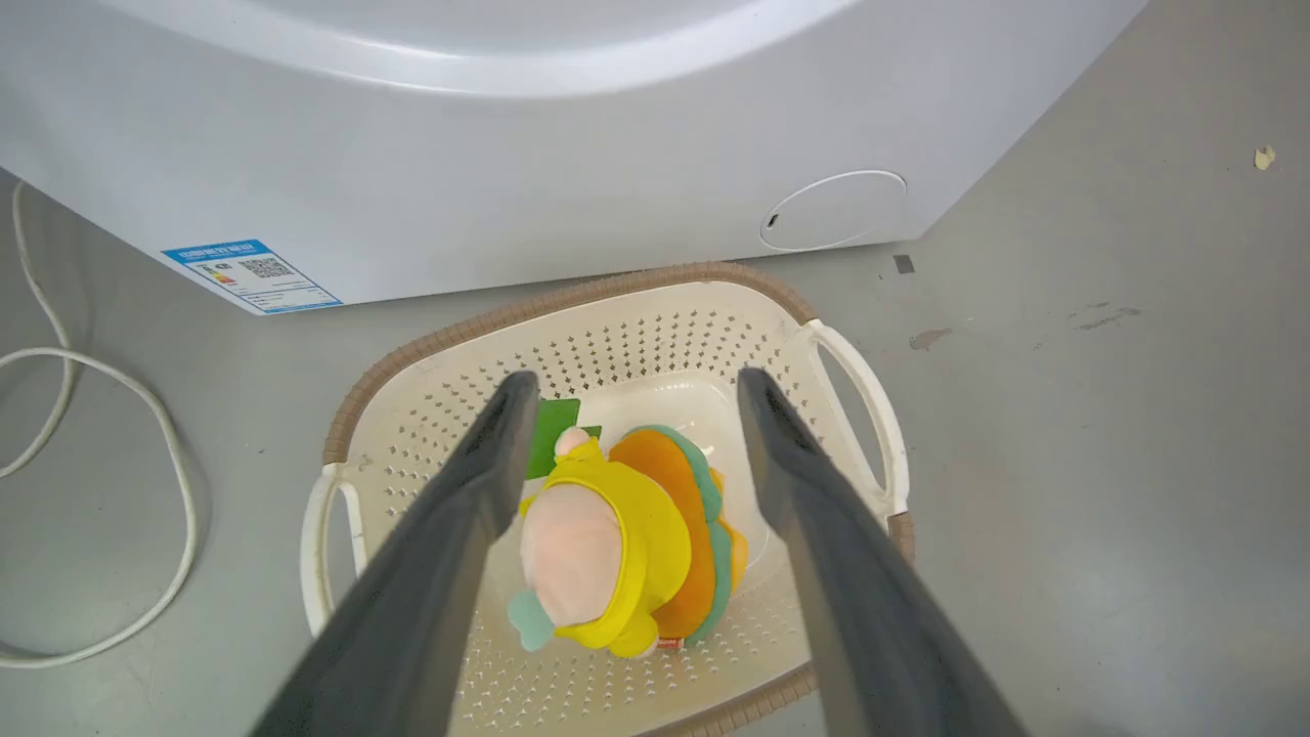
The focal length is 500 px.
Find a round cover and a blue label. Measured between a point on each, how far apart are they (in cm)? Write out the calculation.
Round cover: pixel (834, 209), depth ≈ 39.5 cm
Blue label: pixel (251, 275), depth ≈ 37.5 cm
Offset in the image plane ≈ 45.4 cm
Depth offset = 39.5 - 37.5 = 2.0 cm
Straight-line distance = √(offset in the image plane² + depth offset²) = √(45.4² + 2.0²) = 45.4 cm
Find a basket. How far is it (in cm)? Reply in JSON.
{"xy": [655, 328], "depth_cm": 36.4}
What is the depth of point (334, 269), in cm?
38.5
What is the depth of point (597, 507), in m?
0.279
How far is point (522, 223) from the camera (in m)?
0.360
